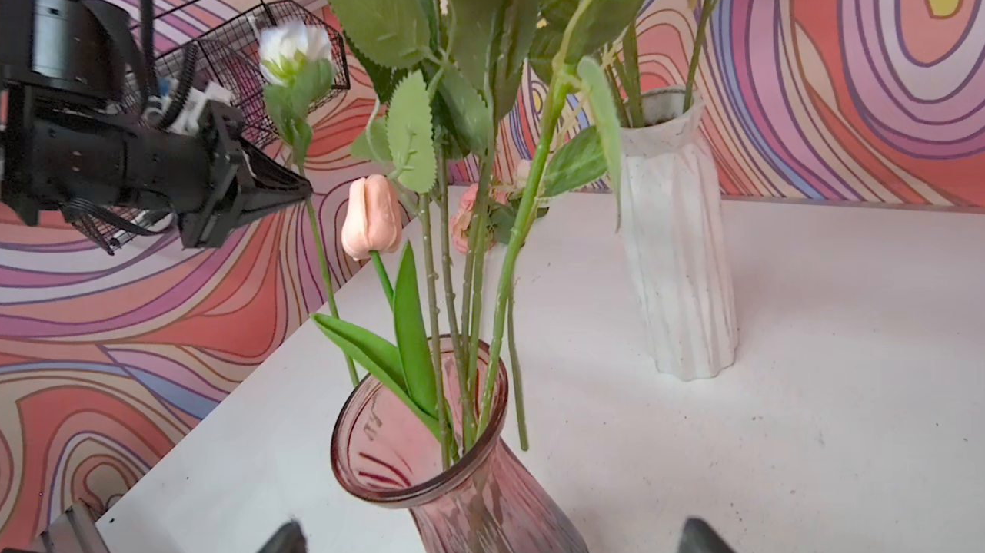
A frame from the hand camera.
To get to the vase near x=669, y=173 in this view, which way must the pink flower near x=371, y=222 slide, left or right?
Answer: Right.
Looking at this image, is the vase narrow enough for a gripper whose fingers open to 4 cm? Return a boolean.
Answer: False
